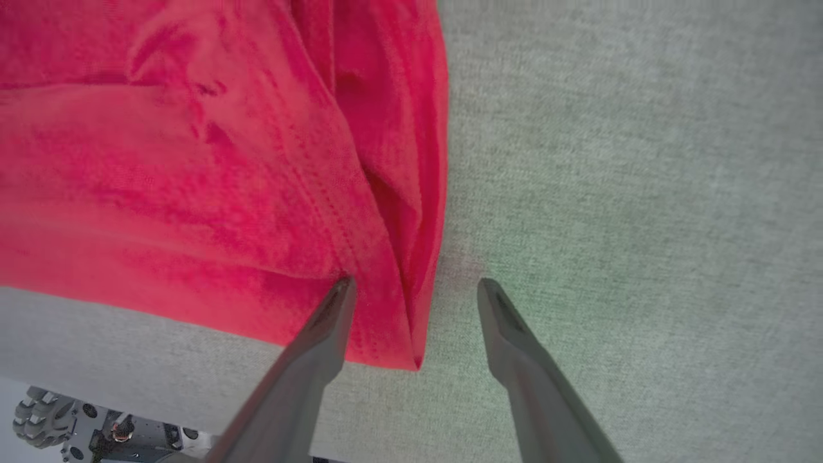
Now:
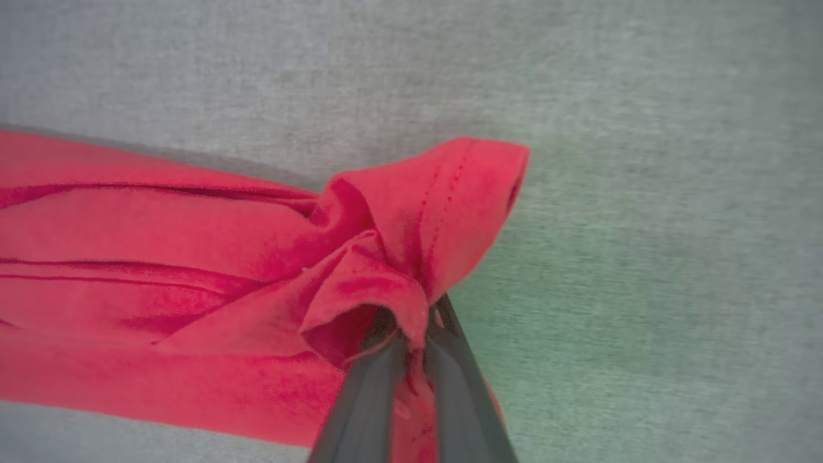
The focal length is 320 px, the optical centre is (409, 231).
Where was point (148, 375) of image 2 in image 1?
[126, 216]
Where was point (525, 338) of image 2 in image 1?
[587, 170]
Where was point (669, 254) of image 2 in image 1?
[751, 77]
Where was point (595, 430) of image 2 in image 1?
[645, 280]
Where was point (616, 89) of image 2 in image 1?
out of view
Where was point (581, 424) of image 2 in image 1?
[632, 273]
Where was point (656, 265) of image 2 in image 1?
[738, 88]
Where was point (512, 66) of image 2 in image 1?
out of view
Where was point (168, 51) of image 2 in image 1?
out of view
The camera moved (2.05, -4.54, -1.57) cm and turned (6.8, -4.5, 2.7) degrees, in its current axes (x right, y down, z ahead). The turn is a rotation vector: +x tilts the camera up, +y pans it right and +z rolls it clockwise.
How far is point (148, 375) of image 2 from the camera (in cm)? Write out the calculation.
Same point in image 1: (126, 216)
Lens distortion: too large to triangulate
Estimated depth ≈ 12.4 cm
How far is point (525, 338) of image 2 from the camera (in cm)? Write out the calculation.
Same point in image 1: (587, 170)
Lens distortion: small
Without the rotation = (587, 170) rotated by (-6.8, 4.5, -2.7) degrees = (616, 198)
Parallax in y = 198 − 338 = -140 px
Pixels from centre = 198 − 231 = -33 px
Depth = (focal length × move down − pixels from centre × move ahead) / parallax = (320 × (-4.54) − (-33) × (-1.57)) / (-140) = (-1452.8 − 51.81) / (-140) = -1504.61 / (-140) = 10.7 cm
